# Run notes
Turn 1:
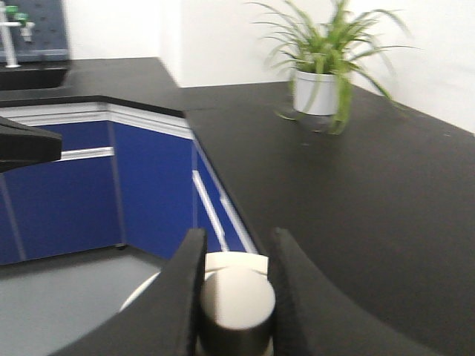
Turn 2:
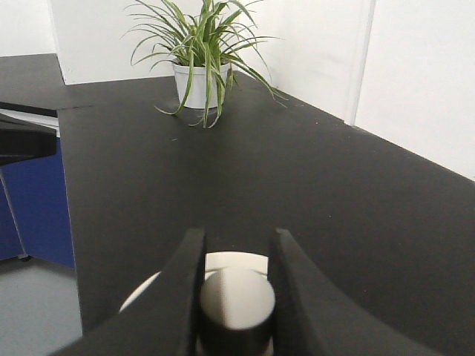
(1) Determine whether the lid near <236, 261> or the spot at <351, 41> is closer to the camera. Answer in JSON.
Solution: {"result": "lid near <236, 261>"}
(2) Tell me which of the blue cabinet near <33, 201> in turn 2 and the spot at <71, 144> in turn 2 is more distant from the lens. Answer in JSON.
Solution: {"result": "blue cabinet near <33, 201> in turn 2"}
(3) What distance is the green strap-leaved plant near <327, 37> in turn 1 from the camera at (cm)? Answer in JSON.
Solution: {"result_cm": 102.0}
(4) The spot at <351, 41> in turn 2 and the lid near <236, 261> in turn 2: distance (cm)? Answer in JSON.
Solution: {"result_cm": 94.1}
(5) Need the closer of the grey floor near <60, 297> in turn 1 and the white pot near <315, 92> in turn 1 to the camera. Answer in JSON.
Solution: {"result": "white pot"}
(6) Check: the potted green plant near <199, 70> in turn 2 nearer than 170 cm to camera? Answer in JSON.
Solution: {"result": true}
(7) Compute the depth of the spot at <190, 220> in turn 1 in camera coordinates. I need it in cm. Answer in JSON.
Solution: {"result_cm": 134.1}
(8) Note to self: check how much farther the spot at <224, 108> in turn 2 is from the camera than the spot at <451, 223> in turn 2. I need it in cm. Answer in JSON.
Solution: {"result_cm": 51.0}
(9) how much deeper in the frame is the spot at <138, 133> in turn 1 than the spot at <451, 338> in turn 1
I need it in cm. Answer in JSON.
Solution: {"result_cm": 85.3}
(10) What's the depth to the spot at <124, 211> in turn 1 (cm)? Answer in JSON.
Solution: {"result_cm": 149.5}
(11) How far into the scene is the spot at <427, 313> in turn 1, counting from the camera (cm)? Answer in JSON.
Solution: {"result_cm": 45.2}
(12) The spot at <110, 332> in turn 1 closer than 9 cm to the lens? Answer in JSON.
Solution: {"result": true}
